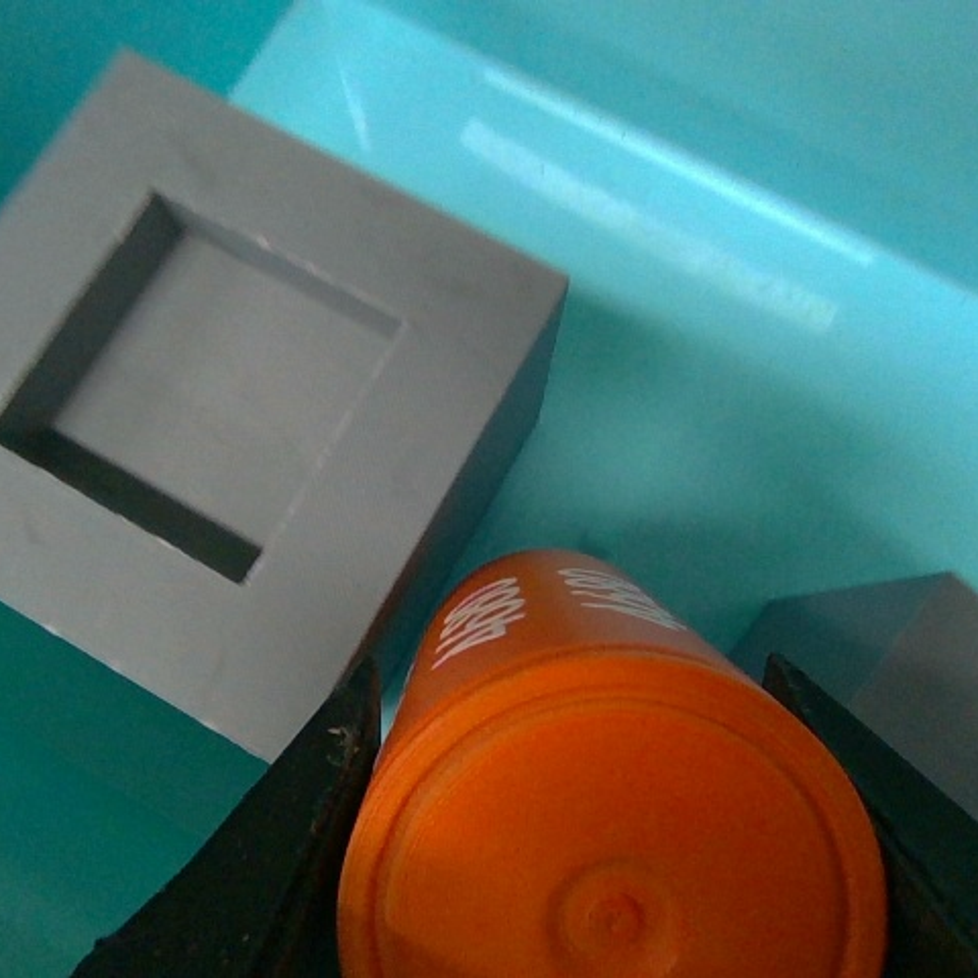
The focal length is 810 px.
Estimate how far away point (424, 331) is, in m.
0.12
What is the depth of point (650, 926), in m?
0.06
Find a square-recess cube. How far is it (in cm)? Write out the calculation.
Position in the image: (198, 398)
Endpoints: (60, 634), (346, 164)
Size in pixels = sqrt((346 - 60)^2 + (634 - 164)^2) = 550 px
Actual size ≈ 8.0 cm
Depth = focal length * actual size / size in pixels = 810 * 8.0 / 550 = 11.8 cm
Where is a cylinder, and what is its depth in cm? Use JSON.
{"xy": [616, 816], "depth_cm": 6.4}
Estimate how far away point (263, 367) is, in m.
0.13
